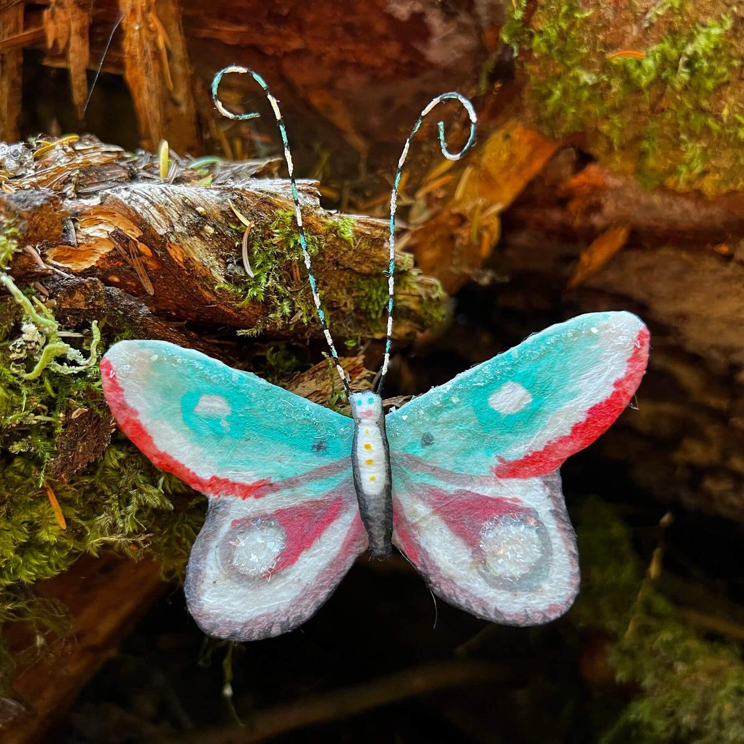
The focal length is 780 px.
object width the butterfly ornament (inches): 3.9
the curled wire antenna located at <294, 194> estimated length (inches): 2.8
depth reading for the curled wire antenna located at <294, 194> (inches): 6.3
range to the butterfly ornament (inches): 5.8
